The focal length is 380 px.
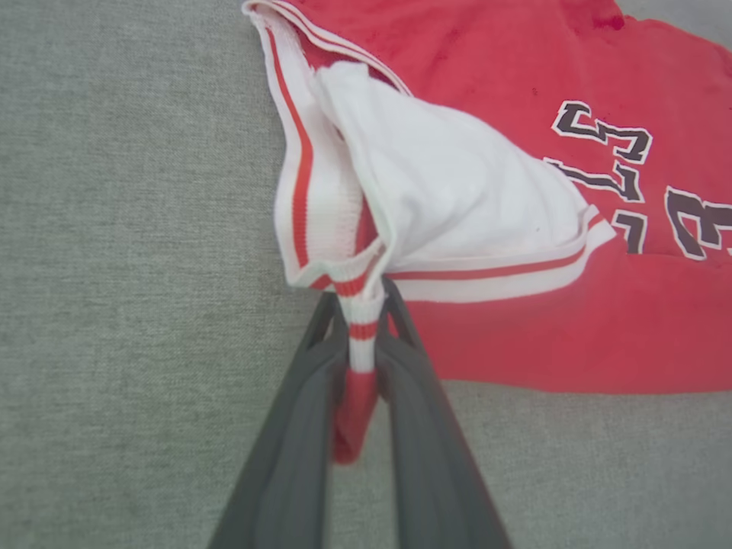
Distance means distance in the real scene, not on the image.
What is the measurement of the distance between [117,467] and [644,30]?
0.389 m

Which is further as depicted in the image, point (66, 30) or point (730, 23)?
point (730, 23)

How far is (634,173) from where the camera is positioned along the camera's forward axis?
0.668ft

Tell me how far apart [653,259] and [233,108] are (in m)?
0.218

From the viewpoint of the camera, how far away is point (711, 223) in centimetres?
21.0

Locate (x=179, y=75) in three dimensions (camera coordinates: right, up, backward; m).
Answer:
(-0.083, 0.089, -0.165)

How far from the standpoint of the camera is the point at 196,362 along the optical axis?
0.138 m

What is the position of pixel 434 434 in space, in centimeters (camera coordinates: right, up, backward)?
(1.2, -2.7, -6.4)

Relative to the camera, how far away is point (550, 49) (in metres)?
0.213

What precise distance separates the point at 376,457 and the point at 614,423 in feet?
0.399

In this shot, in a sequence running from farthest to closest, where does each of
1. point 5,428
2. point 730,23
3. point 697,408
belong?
point 730,23
point 697,408
point 5,428

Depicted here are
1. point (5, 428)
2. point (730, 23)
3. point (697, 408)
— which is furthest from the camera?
point (730, 23)

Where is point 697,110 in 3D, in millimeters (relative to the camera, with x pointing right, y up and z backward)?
(228, 112, -238)

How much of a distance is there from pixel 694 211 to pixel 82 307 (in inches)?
12.11

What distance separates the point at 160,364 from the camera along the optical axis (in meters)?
0.135

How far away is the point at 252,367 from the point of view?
142 mm

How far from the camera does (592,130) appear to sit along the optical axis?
0.204 meters

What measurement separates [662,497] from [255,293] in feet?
0.731

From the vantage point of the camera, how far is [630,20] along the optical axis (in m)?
0.248

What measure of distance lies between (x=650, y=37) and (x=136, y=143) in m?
0.331

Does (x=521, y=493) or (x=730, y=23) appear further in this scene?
(x=730, y=23)

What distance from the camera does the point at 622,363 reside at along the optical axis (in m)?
0.172

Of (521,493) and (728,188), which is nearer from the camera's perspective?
(521,493)
